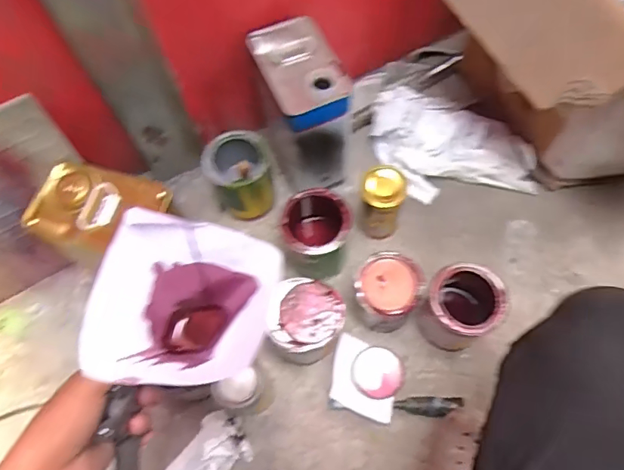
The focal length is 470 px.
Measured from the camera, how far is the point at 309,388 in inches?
29.01

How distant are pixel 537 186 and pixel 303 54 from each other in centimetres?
47.6

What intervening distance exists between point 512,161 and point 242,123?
493 millimetres

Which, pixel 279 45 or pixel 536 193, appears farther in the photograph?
pixel 536 193

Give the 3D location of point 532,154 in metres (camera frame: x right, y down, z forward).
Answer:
(0.399, -0.146, 0.842)

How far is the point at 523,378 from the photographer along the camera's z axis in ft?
1.34

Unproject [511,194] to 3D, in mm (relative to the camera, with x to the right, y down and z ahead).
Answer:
(353, -72, 828)

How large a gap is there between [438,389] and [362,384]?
0.412ft

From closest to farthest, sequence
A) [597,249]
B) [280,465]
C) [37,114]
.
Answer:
1. [37,114]
2. [280,465]
3. [597,249]

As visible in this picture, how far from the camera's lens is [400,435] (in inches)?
27.54

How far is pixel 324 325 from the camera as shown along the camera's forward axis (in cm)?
63.3

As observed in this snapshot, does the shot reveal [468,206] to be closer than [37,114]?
No

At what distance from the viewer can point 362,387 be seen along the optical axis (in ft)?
2.32

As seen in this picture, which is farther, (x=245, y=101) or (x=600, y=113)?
(x=245, y=101)

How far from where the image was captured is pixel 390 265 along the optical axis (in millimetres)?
699

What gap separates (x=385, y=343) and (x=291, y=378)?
0.534ft

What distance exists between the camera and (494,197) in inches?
32.85

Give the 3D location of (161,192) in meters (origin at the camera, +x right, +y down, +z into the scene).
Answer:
(-0.193, -0.054, 0.601)

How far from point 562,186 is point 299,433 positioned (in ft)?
2.04

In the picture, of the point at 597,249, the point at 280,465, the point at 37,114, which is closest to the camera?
the point at 37,114

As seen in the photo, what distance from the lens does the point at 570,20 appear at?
62.0 cm

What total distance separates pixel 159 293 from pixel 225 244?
6.0 centimetres

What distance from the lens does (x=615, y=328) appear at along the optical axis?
35.6 cm
